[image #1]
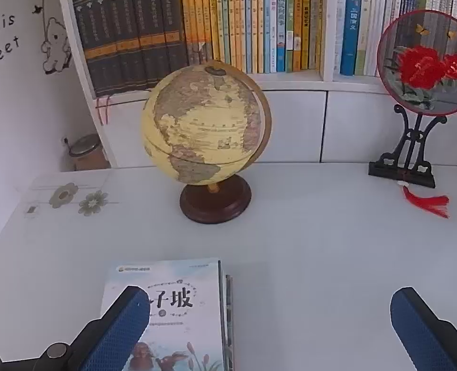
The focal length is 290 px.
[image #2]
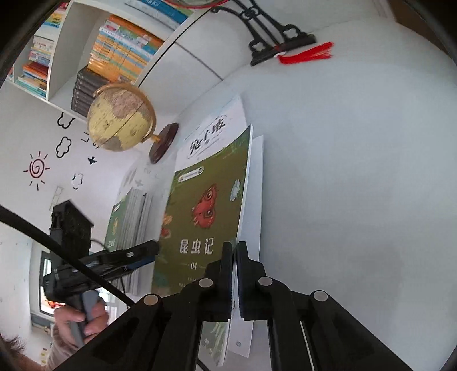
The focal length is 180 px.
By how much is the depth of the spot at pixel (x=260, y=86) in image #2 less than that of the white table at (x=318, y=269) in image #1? 0.183 metres
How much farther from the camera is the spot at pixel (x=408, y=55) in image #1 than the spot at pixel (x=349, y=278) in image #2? 0.315 metres
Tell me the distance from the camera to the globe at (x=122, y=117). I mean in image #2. 0.309 metres
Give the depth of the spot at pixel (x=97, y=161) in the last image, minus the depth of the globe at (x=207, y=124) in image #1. 1.022 metres
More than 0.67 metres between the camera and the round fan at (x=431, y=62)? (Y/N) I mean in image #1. N
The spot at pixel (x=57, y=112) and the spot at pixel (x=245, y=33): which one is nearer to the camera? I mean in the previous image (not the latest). The spot at pixel (x=245, y=33)
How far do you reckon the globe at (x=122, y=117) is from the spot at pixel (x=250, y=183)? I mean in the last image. 0.343 metres
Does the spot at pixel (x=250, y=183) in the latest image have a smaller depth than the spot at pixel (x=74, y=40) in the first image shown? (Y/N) Y
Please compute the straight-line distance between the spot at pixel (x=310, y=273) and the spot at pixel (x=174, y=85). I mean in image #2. 0.528 metres
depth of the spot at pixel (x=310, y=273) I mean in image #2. 0.108 metres
